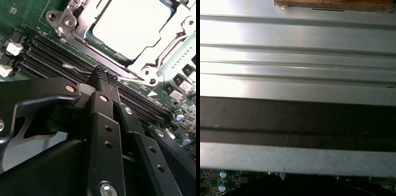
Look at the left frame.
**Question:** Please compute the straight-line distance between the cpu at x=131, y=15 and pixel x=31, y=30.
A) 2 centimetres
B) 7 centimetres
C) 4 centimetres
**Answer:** B)

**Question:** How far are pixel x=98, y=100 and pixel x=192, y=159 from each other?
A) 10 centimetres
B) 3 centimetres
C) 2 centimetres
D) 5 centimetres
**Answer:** D)

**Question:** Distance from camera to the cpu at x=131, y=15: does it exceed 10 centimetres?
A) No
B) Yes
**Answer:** B)

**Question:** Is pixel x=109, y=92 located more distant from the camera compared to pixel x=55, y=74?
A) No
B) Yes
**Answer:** A)

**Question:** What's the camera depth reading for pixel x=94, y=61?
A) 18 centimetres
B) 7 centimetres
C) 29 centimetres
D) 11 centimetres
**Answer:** A)

